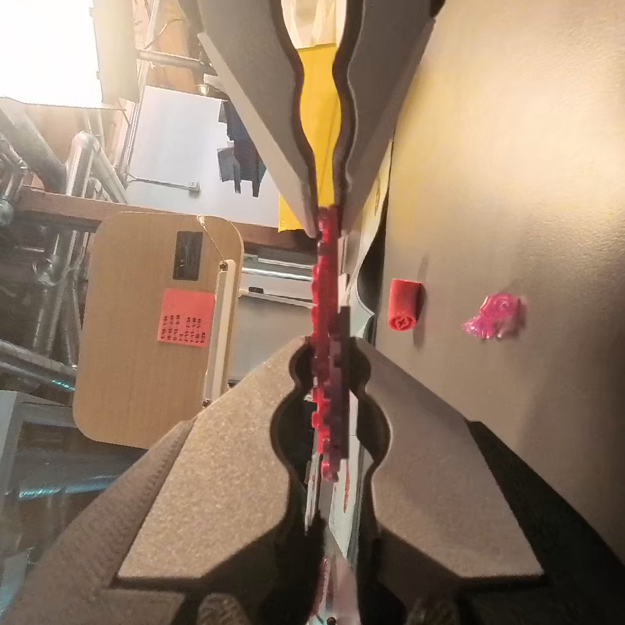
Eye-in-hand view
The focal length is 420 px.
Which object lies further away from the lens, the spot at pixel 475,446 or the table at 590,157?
The table at 590,157
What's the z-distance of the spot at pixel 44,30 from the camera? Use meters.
0.883 m
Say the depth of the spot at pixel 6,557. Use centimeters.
306.3 cm
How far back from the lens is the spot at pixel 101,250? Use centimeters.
66.6 cm
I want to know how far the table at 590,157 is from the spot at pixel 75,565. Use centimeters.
14.2 cm
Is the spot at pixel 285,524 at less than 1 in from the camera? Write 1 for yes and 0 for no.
0
